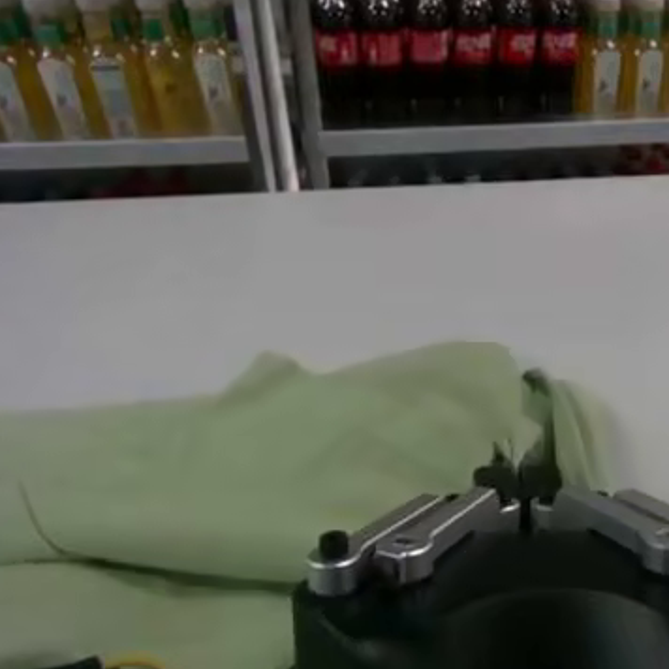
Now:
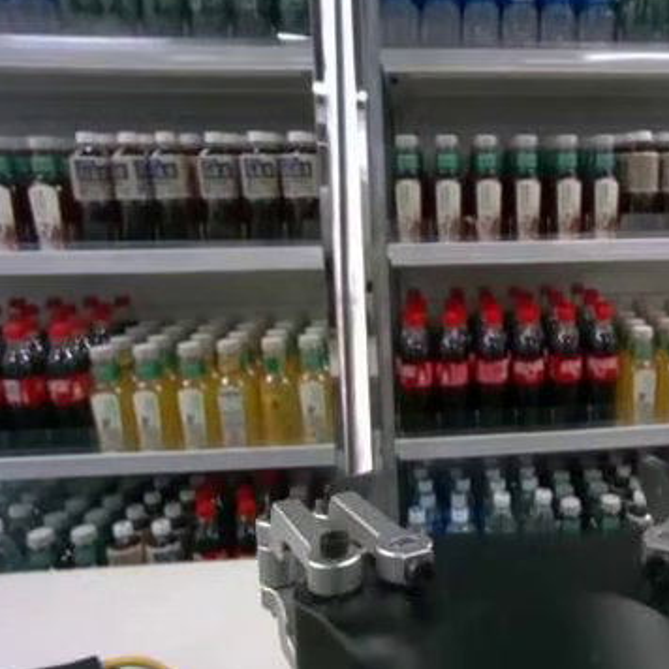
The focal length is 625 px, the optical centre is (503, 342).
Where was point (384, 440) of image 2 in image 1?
[306, 135]
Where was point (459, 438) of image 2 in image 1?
[393, 132]
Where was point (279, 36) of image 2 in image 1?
out of view
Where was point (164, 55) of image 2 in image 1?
out of view
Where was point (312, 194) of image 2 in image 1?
out of view
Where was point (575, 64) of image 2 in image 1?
out of view
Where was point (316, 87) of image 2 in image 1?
out of view
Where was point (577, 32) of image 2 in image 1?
out of view
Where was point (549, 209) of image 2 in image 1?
out of view
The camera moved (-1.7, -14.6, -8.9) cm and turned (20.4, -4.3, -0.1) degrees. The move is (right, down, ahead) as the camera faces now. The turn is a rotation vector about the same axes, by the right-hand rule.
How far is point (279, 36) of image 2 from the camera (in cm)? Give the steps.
Match in image 1: out of view, so can't triangulate
Depth ~ 112.2 cm
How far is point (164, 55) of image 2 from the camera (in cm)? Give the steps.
Match in image 1: out of view, so can't triangulate
Depth ~ 107.2 cm
